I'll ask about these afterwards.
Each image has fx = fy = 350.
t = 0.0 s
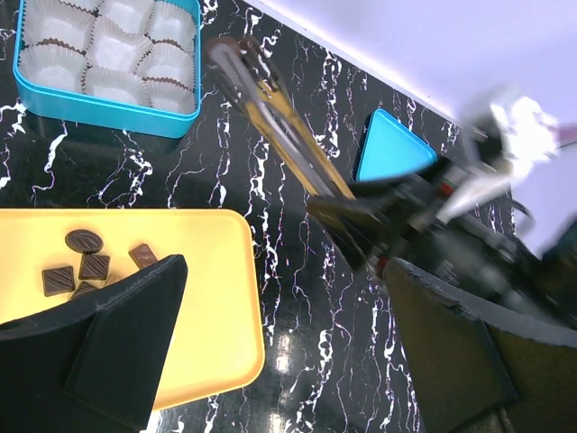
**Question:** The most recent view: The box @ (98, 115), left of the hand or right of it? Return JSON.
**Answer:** {"result": "left"}

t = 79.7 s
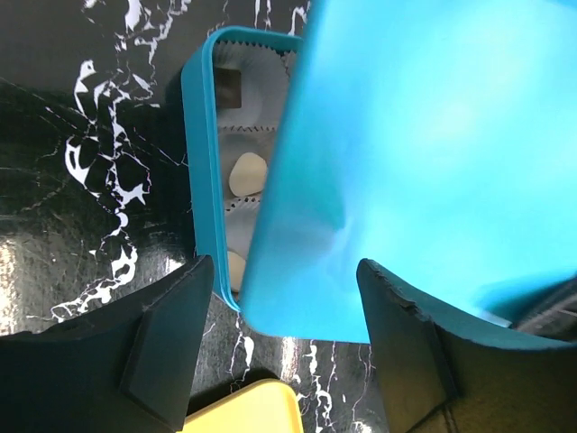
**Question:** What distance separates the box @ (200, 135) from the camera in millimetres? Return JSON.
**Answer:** {"result_mm": 219}

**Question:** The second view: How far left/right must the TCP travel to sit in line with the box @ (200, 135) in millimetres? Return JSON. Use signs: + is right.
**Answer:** {"right_mm": -54}

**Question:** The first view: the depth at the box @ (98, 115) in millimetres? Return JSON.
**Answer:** {"result_mm": 395}

